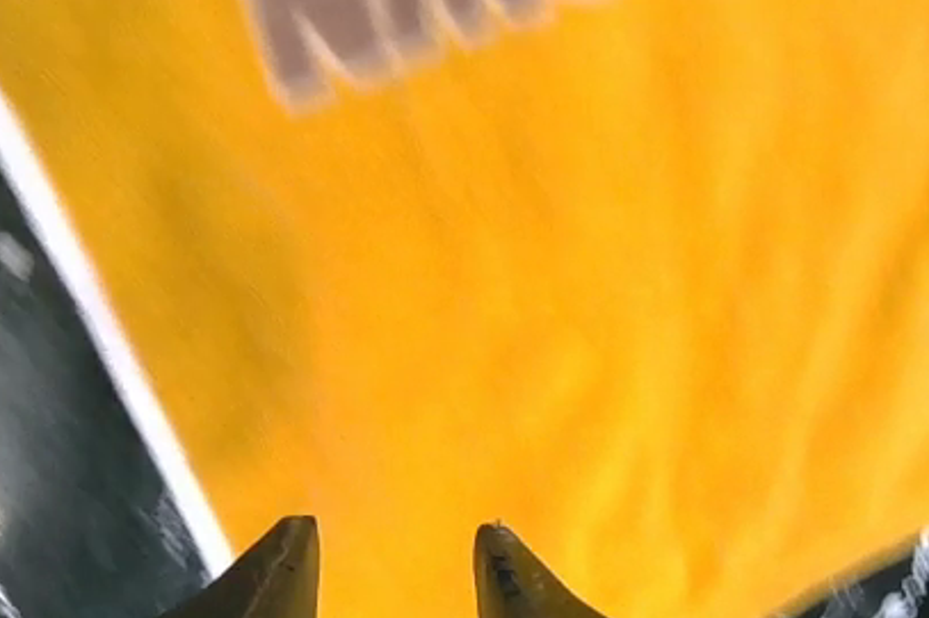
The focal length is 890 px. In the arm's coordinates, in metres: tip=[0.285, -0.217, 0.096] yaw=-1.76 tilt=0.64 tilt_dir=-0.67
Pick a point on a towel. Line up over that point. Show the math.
Towel: pixel (548, 206)
Going straight down, the gripper lands at: (296, 419)
Offset right in the image ≈ 0.065 m
Offset up in the image ≈ 0.051 m
Image right, in the arm's axes = (cos(yaw), sin(yaw)) = (cos(-1.76), sin(-1.76)) = (-0.188, -0.982)
Image up, in the arm's axes = (-sin(yaw), cos(yaw)) = (0.982, -0.188)
Move = offset right · image right + offset up · image up = 0.065 · (-0.188, -0.982) + 0.051 · (0.982, -0.188) = (0.038, -0.073) m
Goal = tip + move = (0.285, -0.217) + (0.038, -0.073) = (0.323, -0.290) m
Distance to move = √(0.038² + (-0.073)²) = 0.082 m
Already lined up (within 0.02 m)? 0.082 ≥ 0.02, so no
